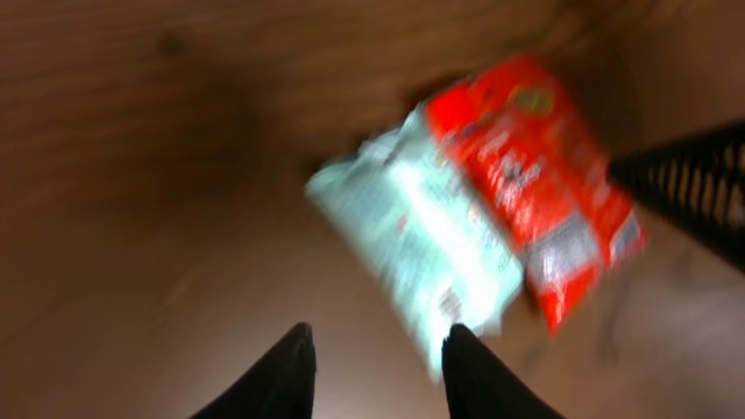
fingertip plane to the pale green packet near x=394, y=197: 12.6 centimeters
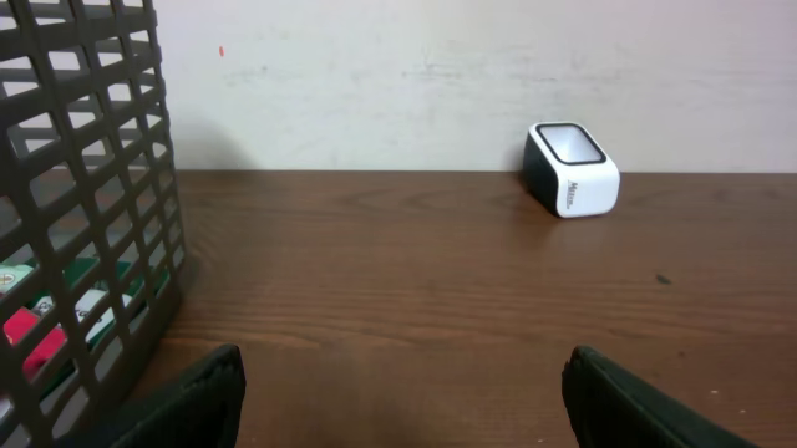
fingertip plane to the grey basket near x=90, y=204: 12.5 centimeters
